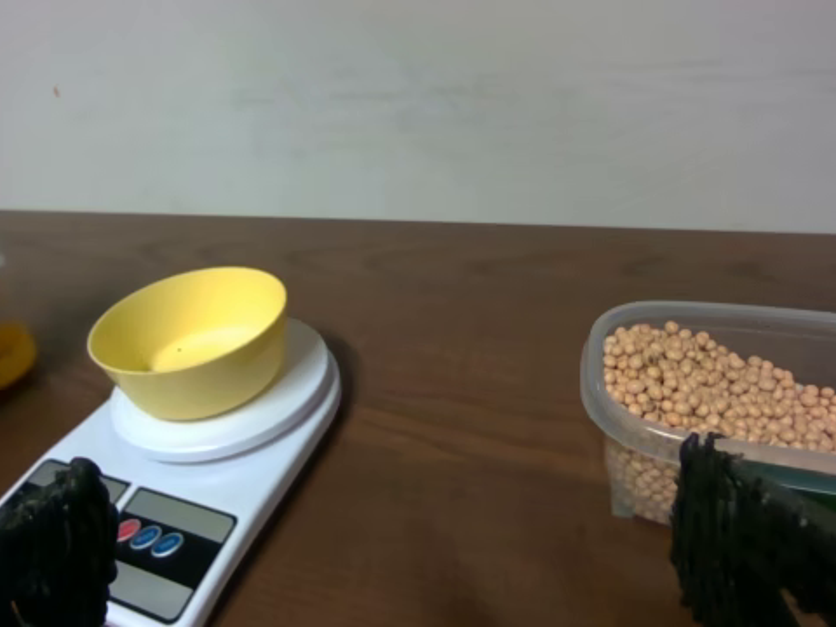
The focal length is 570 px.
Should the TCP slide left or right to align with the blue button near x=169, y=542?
I'd say left.
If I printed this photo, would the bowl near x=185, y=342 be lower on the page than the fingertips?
No.
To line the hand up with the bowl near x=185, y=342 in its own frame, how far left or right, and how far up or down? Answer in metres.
To center the bowl near x=185, y=342 on the tool axis, the gripper moves 0.133 metres left and 0.106 metres down.
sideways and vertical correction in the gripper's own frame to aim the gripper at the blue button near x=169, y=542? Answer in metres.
Go 0.103 metres left and 0.146 metres down.
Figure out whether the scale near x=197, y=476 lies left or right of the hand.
Left, judging by the image.
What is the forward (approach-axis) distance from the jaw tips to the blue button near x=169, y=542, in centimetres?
The blue button near x=169, y=542 is 13.0 centimetres ahead.
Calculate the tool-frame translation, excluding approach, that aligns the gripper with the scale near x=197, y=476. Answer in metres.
The gripper should go 0.101 metres left and 0.139 metres down.
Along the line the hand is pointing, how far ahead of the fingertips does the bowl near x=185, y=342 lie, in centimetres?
Around 26.4 centimetres to go.
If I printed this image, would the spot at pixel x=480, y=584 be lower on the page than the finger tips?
Yes.
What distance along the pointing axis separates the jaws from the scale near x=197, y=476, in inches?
6.7 inches in the pointing direction.
